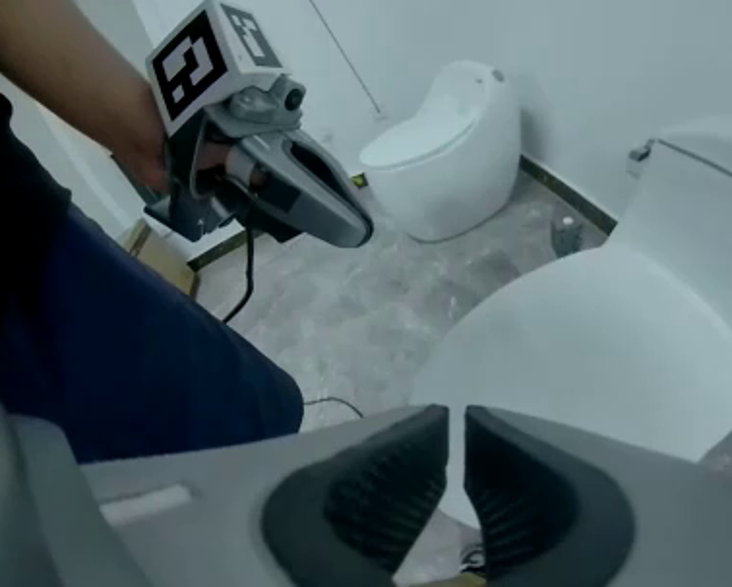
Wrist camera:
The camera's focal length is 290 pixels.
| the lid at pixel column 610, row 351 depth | 29.9 cm |
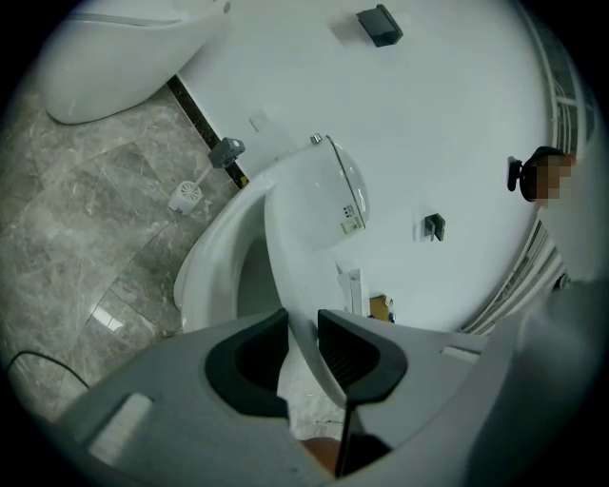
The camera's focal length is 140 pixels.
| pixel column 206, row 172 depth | 40.2 cm |
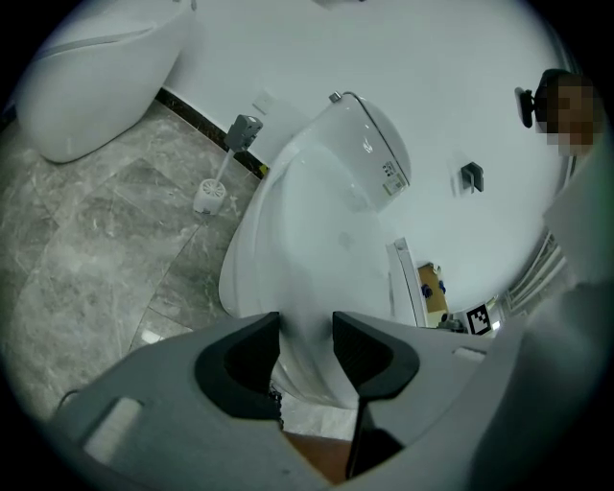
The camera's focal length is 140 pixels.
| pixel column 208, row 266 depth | 44.4 cm |
